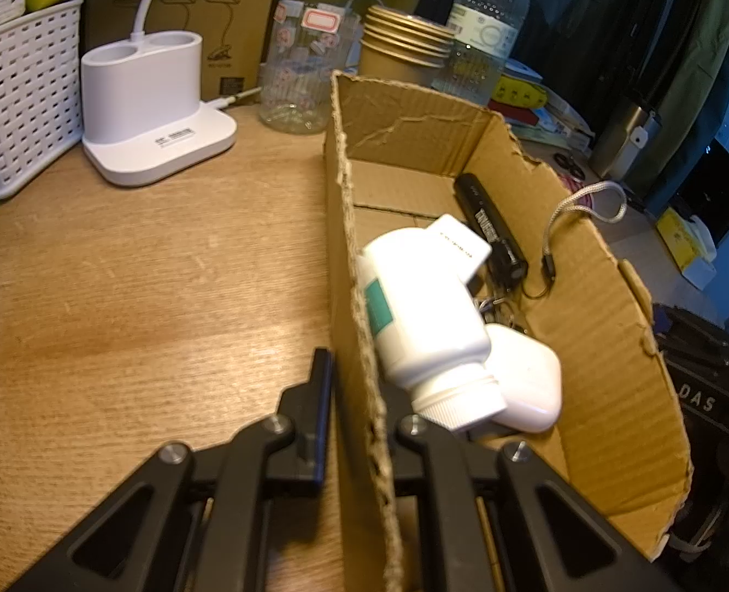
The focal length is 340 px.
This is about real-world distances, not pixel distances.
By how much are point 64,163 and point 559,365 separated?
328 mm

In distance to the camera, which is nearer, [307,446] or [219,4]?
[307,446]

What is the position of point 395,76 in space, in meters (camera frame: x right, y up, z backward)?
(0.026, 0.164, -0.212)

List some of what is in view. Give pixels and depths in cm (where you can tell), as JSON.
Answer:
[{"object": "glass jar", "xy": [300, 71]}, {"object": "white bottle", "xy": [419, 318], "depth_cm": 10.9}, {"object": "white basket", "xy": [16, 93]}, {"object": "torn cardboard box", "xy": [588, 338], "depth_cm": 13.4}, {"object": "white earbud case", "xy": [529, 383], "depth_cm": 12.6}]

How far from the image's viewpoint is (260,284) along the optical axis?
0.482 ft

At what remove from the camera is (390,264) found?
0.400 ft

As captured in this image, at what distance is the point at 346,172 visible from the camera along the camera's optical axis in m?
0.10

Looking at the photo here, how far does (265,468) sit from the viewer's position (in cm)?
6.8

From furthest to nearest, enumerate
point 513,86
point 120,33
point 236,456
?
1. point 513,86
2. point 120,33
3. point 236,456

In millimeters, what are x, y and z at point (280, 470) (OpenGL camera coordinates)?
(-19, -41, -70)

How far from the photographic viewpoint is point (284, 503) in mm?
98

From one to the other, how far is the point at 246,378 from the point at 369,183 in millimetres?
147

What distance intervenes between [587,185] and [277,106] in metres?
0.42

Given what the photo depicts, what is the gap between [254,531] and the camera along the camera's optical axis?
0.160 feet

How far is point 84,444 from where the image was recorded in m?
0.08

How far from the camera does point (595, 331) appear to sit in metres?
0.13

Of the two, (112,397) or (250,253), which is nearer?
(112,397)

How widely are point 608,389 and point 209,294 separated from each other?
0.18 meters
